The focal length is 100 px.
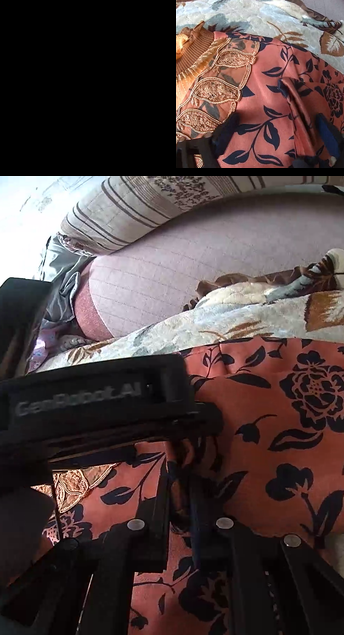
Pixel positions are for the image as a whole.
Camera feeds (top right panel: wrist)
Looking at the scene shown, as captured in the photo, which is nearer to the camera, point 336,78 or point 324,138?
point 324,138

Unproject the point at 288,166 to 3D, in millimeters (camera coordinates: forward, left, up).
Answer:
(109, -34, -116)

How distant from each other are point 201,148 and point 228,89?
75 millimetres

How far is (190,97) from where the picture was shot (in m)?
0.105

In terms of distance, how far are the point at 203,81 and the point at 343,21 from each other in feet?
1.367

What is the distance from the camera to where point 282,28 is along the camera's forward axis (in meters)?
0.193

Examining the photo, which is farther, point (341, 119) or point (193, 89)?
point (341, 119)

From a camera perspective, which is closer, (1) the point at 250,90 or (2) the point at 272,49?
(1) the point at 250,90

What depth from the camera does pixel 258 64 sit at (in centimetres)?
14.0

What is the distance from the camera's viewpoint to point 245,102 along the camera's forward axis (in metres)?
0.122

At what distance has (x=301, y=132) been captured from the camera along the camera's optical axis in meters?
0.095

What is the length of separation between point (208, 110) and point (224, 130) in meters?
0.038

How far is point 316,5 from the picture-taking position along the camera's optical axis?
0.747ft

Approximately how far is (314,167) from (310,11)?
34.2 centimetres

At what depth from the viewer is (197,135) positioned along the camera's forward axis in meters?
0.097

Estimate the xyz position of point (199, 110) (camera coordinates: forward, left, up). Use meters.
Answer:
(0.106, 0.073, -0.029)

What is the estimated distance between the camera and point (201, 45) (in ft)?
0.397
